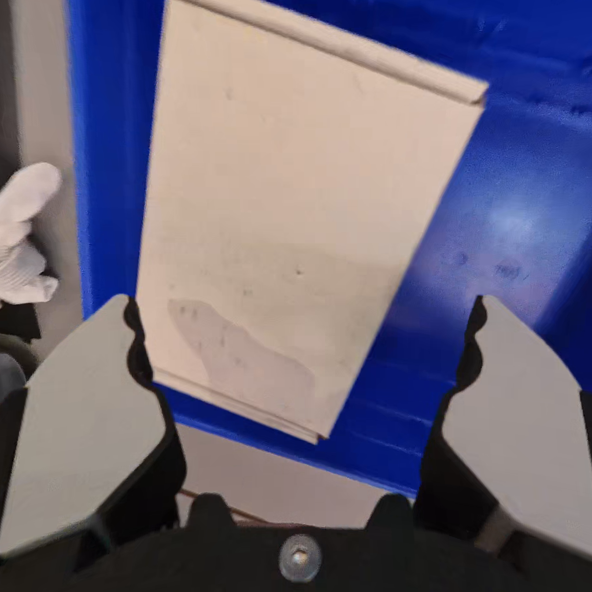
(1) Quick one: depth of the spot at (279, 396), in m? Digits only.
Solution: 0.165
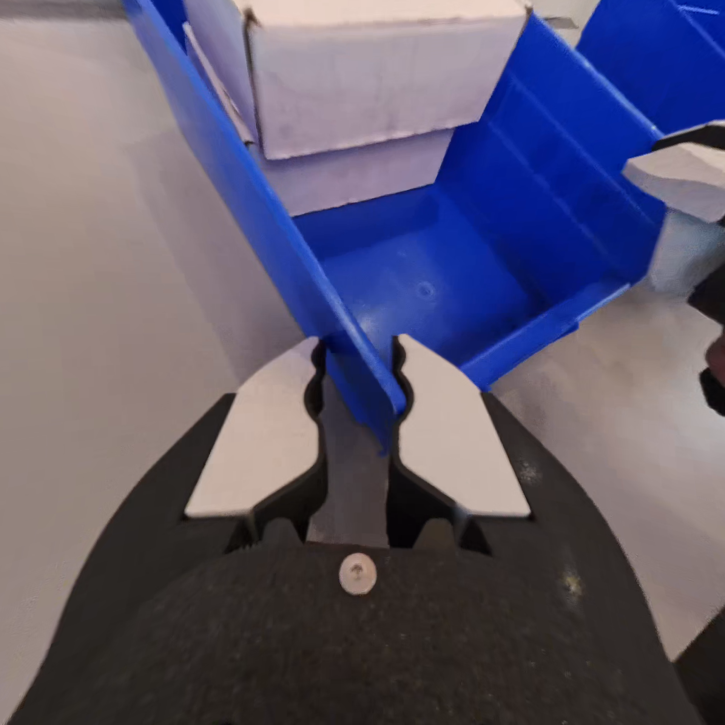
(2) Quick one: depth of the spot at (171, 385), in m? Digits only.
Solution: 0.169
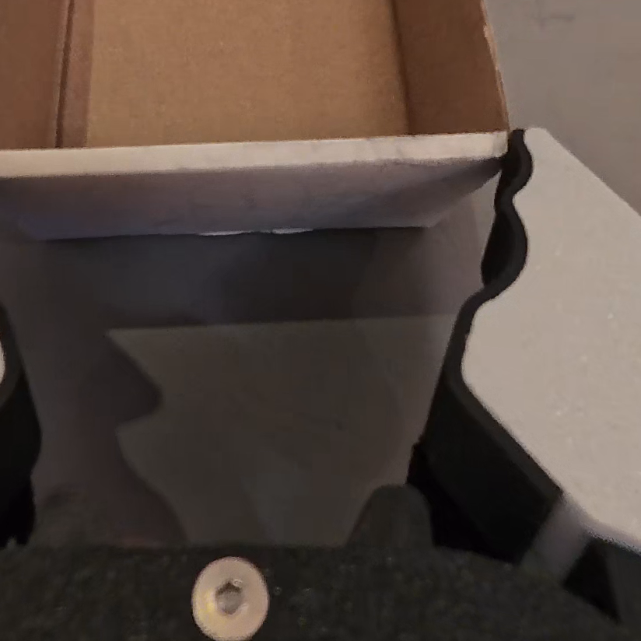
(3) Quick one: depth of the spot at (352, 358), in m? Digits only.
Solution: 0.164
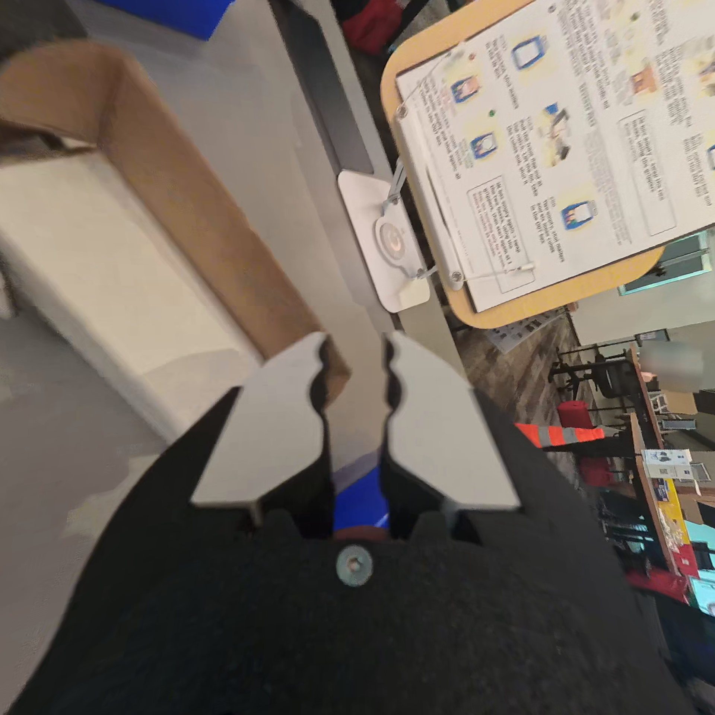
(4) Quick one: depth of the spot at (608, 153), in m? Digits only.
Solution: 0.322
